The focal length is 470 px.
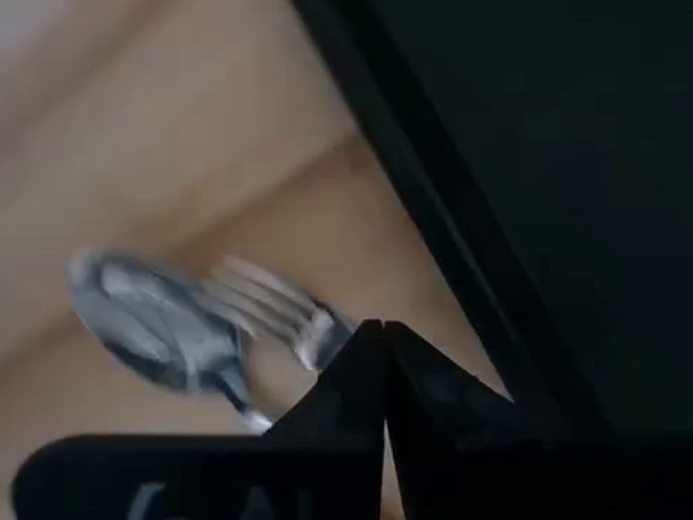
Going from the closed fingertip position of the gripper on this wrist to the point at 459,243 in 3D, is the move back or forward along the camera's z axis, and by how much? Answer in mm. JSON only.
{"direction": "forward", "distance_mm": 35}

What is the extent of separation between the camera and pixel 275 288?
0.16m

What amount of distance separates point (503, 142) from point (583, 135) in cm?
2.3

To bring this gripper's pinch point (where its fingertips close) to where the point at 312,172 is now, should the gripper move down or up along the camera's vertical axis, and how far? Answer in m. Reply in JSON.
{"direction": "up", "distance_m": 0.048}

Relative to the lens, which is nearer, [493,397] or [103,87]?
[493,397]

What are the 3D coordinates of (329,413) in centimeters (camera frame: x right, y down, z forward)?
(-0.2, 2.1, 6.3)

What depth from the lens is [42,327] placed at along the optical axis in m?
0.17

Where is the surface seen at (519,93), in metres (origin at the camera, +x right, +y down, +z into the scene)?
(0.051, -0.050, 0.139)

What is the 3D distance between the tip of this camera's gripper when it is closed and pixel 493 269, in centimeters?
5.3

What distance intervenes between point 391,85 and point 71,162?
4.35 inches

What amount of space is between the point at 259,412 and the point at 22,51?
0.482ft

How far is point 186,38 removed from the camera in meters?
0.15

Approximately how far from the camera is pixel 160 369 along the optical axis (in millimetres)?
161

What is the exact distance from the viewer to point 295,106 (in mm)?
149

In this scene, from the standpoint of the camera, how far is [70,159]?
0.16 meters

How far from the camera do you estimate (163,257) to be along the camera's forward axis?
0.16 metres

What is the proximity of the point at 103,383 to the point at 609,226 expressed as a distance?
181 mm

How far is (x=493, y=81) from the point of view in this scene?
14.0cm

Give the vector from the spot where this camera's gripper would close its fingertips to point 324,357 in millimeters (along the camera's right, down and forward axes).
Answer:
(-17, 13, 48)

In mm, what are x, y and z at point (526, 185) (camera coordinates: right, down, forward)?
(55, -23, 142)

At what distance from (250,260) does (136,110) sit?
62 mm

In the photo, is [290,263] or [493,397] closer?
[493,397]

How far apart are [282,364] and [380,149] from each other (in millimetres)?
78

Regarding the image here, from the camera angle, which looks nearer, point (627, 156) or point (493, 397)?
point (493, 397)

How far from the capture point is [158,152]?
0.505ft
